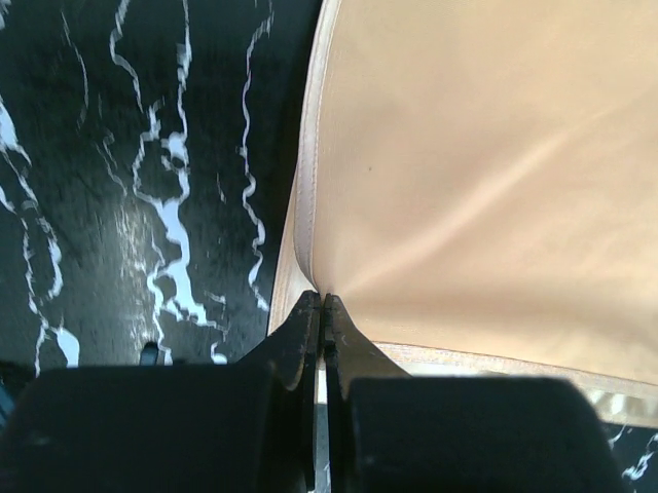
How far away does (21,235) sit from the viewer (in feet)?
0.558

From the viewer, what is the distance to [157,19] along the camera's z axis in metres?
0.160

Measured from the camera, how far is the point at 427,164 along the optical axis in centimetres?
18.8

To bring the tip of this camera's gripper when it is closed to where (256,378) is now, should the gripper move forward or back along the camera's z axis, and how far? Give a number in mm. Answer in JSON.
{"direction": "back", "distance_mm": 113}

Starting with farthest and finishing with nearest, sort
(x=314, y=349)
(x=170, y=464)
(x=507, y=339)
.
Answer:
(x=507, y=339) → (x=314, y=349) → (x=170, y=464)

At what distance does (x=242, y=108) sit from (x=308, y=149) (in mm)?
35

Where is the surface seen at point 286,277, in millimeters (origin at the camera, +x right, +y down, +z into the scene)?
(-22, 14, 199)

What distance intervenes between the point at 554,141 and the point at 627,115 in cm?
4.2

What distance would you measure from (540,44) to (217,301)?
0.193 m

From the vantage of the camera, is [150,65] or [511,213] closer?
[150,65]

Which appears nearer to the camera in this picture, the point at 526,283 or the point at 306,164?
the point at 306,164

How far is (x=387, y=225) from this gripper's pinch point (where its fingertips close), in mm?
59

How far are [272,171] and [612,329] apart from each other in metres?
0.212

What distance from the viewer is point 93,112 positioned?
0.164 meters

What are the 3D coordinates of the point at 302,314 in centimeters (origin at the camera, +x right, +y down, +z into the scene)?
(-0.8, 1.9, 11.5)

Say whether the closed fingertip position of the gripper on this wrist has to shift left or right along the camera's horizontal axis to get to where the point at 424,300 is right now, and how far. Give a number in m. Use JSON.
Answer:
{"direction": "right", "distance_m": 0.049}

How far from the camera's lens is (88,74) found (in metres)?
0.160

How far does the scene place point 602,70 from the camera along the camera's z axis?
189 mm

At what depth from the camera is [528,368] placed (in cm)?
23.1

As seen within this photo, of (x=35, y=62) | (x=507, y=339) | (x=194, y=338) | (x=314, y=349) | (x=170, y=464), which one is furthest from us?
(x=507, y=339)

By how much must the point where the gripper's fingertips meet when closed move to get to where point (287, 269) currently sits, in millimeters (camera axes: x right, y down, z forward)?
(-19, -10, 49)

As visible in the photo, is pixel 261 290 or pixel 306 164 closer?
pixel 306 164

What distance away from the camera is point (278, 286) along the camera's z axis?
0.199 m

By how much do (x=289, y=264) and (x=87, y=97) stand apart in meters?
0.111

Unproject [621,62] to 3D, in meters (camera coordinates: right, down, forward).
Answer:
(0.139, -0.090, 0.190)

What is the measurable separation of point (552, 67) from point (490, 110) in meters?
0.036

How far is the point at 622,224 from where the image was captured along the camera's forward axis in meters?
0.212
